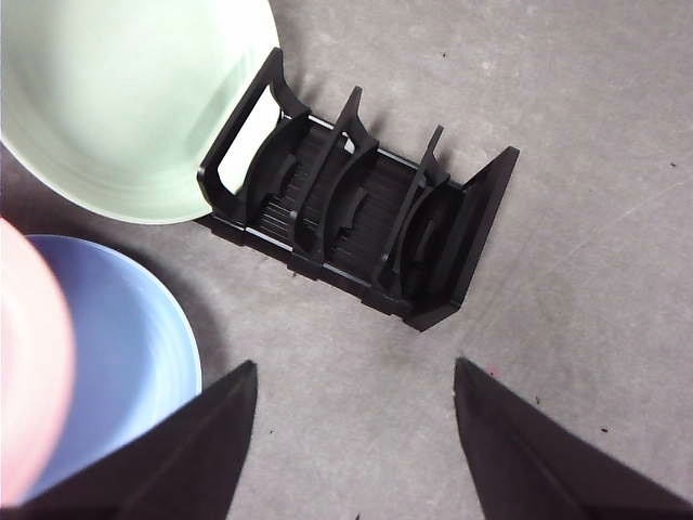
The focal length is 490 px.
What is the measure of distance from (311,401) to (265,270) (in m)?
0.096

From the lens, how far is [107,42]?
11.25 inches

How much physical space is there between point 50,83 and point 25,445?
199 mm

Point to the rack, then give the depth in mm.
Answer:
[357, 207], 362 mm

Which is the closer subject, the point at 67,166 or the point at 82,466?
the point at 67,166

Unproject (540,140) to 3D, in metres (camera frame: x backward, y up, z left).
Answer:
(-0.420, 0.101, -0.159)

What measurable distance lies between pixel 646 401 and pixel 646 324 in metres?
0.059

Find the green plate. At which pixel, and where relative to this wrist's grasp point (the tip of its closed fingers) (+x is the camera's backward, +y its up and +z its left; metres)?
(131, 98), offset (-0.179, 0.129, 0.139)

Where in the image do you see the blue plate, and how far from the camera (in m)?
(120, 347), 0.310 m

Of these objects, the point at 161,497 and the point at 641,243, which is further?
the point at 641,243

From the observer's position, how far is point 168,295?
30.6 cm

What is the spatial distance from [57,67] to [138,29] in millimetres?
57

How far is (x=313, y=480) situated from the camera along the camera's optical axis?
0.311 m

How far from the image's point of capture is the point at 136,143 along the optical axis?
308 millimetres

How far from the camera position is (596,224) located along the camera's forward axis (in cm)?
40.3

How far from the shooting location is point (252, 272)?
34.5 cm

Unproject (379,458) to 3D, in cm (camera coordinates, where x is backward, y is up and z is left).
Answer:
(-32.1, -13.1, -1.6)

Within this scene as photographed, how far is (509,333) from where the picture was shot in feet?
1.187

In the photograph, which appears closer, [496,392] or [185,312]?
[496,392]

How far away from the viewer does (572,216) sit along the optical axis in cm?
40.2
